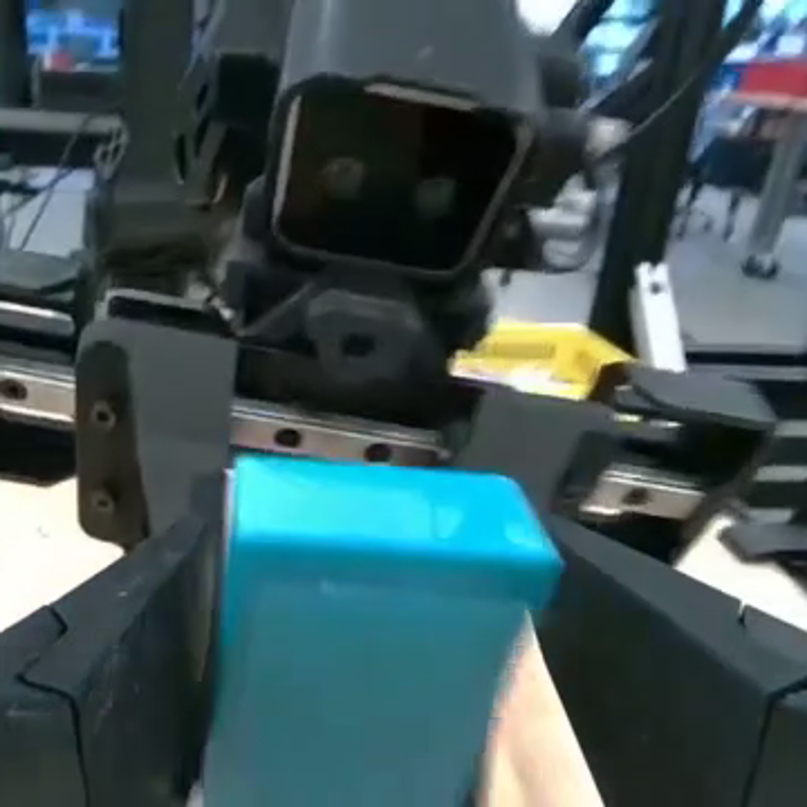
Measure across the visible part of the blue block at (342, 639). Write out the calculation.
Physical size ≈ 3.5 cm
Endpoints: (220, 627), (508, 656)
Apparent size = √((508 − 220)² + (656 − 627)²) = 289 px
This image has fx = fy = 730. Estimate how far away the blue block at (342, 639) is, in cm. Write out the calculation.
Depth = focal length × physical size ÷ apparent size = 730 × 3.5 ÷ 289 = 8.8 cm
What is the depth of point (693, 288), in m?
3.199
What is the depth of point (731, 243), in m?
3.807
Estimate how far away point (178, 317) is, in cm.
15.0
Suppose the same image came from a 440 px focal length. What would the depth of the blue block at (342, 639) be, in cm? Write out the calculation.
Depth = focal length × physical size ÷ apparent size = 440 × 3.5 ÷ 289 = 5.3 cm
